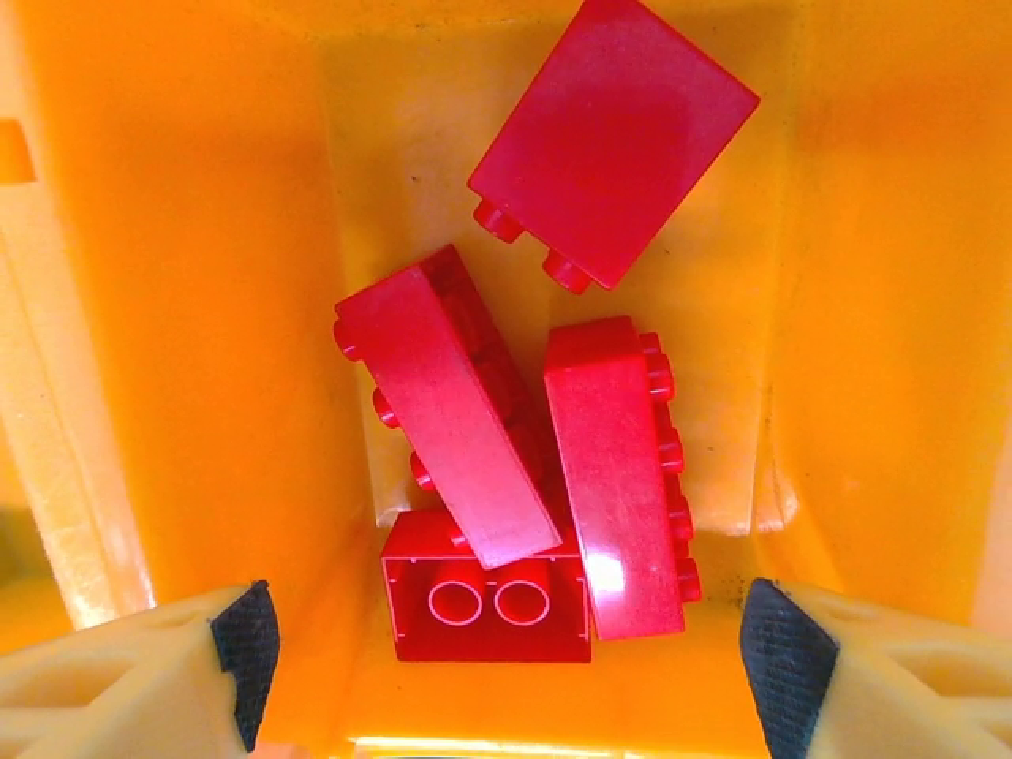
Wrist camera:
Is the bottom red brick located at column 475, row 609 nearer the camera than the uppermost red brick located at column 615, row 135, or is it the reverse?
The uppermost red brick.

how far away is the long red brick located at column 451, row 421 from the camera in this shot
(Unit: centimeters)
12.2 centimeters.

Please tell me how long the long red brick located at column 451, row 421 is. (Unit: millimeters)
63 millimeters.

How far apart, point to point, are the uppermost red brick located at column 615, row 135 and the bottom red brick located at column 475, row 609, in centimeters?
10.8 centimeters.

